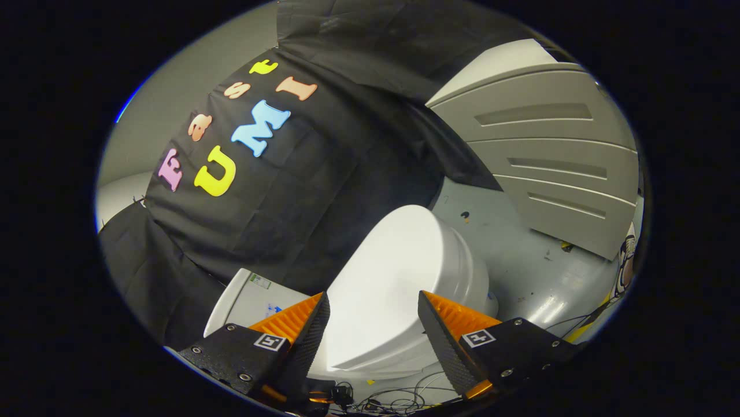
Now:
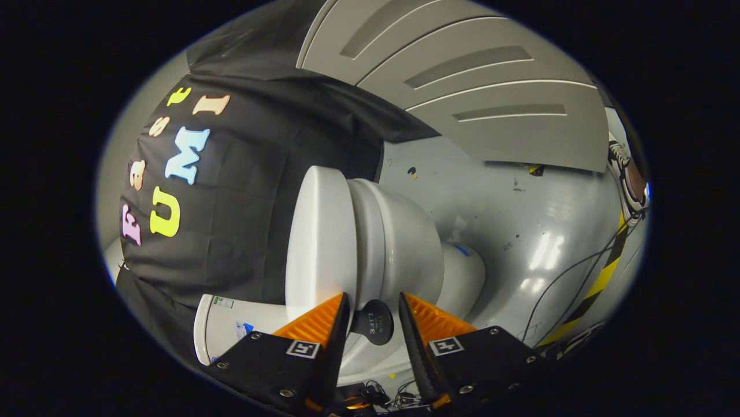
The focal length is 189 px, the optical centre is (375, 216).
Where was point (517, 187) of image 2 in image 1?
[547, 256]
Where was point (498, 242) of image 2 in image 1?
[515, 295]
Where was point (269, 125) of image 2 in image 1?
[351, 129]
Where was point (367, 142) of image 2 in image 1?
[430, 172]
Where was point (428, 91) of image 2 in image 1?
[520, 171]
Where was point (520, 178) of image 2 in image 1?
[553, 250]
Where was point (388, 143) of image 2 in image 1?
[448, 180]
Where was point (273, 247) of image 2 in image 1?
[311, 241]
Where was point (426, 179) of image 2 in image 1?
[476, 228]
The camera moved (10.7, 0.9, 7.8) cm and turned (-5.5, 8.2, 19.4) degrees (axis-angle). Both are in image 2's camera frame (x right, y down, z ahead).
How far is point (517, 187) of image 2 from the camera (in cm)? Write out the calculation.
Match in image 1: (547, 256)
Lens distortion: too large to triangulate
Depth by eye ≈ 38.1 cm
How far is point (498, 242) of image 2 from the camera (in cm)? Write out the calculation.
Match in image 1: (515, 295)
Lens distortion: too large to triangulate
Depth by eye ≈ 40.2 cm
